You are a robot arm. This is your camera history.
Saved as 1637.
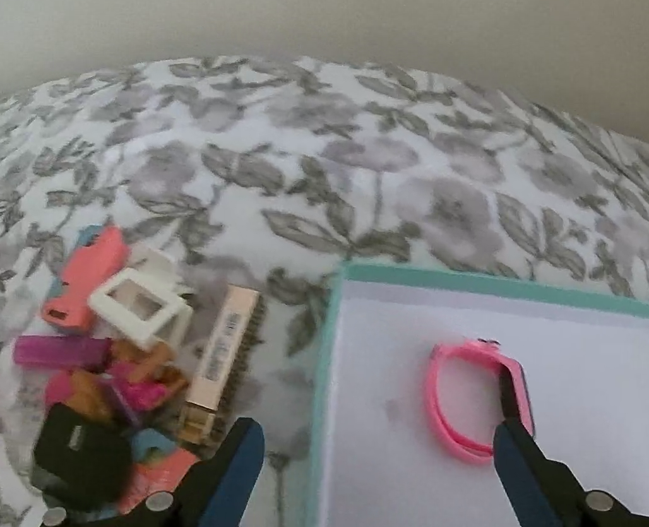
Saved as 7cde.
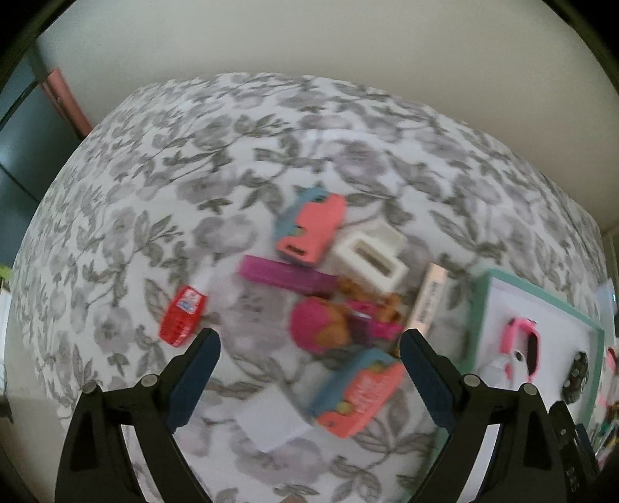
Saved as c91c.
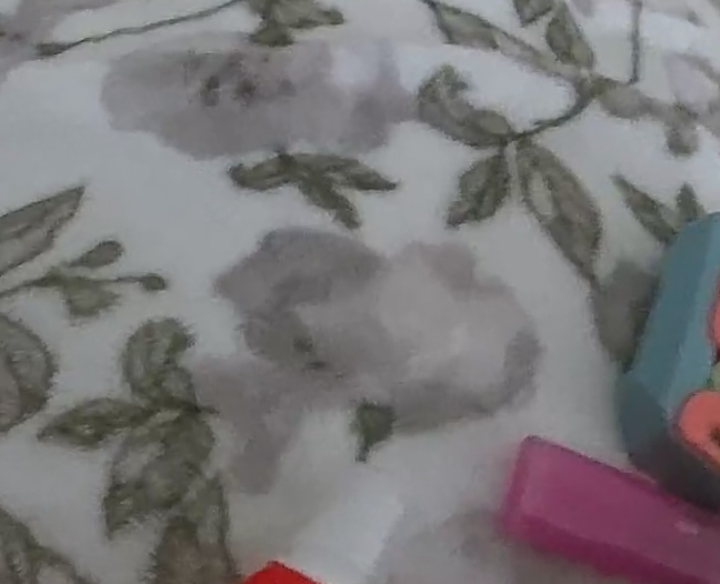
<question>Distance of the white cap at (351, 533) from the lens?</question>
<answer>About 11.1 cm.</answer>
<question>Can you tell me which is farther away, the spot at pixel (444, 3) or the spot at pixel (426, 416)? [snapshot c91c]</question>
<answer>The spot at pixel (444, 3).</answer>
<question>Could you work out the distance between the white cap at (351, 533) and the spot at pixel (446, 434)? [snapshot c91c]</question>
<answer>About 3.3 cm.</answer>
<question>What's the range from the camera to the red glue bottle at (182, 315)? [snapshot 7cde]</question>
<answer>About 17.1 cm.</answer>
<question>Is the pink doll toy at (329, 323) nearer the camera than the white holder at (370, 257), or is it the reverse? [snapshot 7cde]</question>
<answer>The pink doll toy.</answer>
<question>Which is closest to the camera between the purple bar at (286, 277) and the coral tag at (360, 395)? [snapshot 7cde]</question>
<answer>The coral tag.</answer>
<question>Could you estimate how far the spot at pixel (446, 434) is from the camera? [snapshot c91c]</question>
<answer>About 13.6 cm.</answer>
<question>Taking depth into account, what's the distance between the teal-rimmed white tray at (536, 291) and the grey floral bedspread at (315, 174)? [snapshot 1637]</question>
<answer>About 15.9 cm.</answer>
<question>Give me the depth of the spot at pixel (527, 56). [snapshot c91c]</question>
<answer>About 19.9 cm.</answer>
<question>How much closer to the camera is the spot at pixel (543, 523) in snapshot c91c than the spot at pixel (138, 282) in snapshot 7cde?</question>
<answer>8.0 cm.</answer>
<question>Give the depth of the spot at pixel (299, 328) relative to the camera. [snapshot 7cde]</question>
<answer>About 15.3 cm.</answer>
